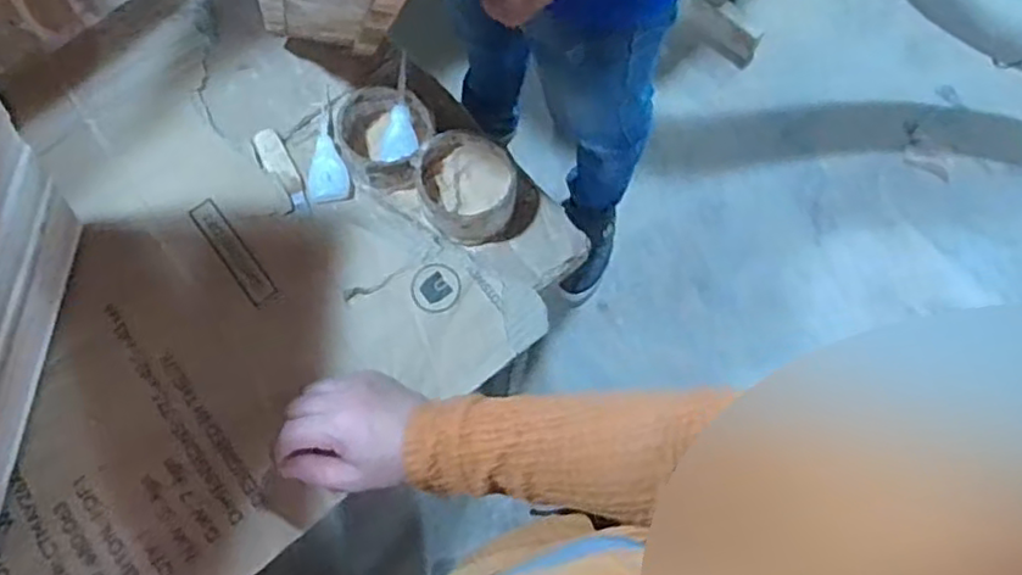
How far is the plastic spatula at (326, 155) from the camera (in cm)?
67.9
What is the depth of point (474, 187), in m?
0.614
